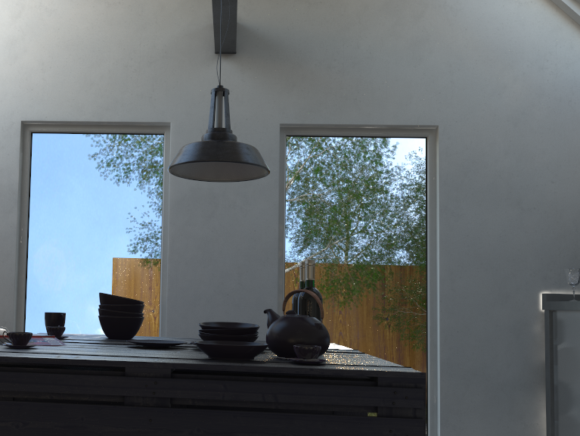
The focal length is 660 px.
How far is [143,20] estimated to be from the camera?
14.1 feet

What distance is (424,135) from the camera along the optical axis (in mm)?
4419

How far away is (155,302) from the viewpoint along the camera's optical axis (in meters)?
4.15

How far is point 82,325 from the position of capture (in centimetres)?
409

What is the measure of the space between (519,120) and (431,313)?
1315 millimetres

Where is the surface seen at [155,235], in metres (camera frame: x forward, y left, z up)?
(4.21, 0.87, -0.11)

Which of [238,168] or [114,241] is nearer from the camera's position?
[238,168]

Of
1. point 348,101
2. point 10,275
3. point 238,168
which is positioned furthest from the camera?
point 348,101

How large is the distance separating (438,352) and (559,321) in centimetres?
69

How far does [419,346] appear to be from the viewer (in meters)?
4.25

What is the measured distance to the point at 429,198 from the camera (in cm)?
437

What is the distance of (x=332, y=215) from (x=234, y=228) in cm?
63

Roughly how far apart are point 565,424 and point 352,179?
6.09ft

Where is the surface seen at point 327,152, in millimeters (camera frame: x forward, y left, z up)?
(4365, -231, 414)

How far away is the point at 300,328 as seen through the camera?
211 centimetres

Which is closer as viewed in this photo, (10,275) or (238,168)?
(238,168)

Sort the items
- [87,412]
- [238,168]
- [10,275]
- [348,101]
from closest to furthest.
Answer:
[87,412] → [238,168] → [10,275] → [348,101]

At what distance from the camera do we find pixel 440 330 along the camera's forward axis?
4.20 meters

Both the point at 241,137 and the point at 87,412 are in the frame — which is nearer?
the point at 87,412

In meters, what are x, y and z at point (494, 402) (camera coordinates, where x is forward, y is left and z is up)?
(4.17, -1.21, -1.11)

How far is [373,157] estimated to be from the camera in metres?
4.39

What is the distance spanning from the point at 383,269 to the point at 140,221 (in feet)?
5.15

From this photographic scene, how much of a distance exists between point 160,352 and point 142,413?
0.47 meters
